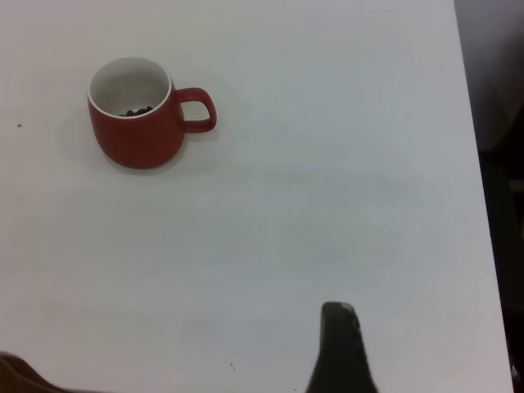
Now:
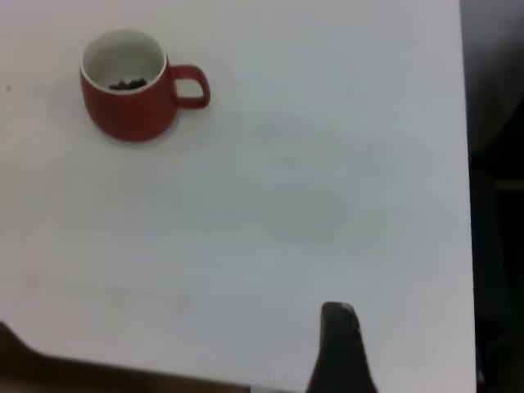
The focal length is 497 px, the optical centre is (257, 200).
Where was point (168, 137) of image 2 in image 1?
[177, 162]
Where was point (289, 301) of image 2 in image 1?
[310, 317]
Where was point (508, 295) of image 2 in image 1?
out of view
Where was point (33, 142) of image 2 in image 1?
[45, 175]
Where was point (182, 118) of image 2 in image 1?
[189, 142]
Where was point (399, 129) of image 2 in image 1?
[407, 138]
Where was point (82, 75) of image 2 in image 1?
[90, 103]
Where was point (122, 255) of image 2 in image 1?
[137, 280]
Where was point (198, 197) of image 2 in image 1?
[210, 218]
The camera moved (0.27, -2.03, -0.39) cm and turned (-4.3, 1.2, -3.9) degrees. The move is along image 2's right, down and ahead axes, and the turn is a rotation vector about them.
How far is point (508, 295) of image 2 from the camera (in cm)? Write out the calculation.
In image 1: out of view, so can't triangulate
Depth by eye ~ 63.5 cm
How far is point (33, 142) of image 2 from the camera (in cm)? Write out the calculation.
In image 1: (45, 175)
Lens distortion: small
With the camera's turn undone = (45, 175) rotated by (4.3, -1.2, 3.9) degrees = (34, 122)
Shift in y = 122 - 142 = -20 px
Pixels from centre = 122 - 200 = -78 px
Depth = (focal length * move down - pixels from centre * move ahead) / shift = (497 * (-2.03) - (-78) * (-0.39)) / (-20) = (-1008.91 - 30.42) / (-20) = -1039.33 / (-20) = 52.0 cm
